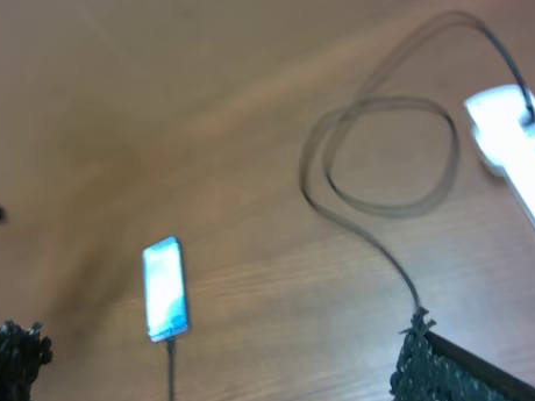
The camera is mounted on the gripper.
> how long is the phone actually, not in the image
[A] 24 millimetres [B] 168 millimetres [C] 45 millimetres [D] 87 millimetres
[B]
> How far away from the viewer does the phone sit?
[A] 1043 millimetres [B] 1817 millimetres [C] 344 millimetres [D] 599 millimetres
[D]
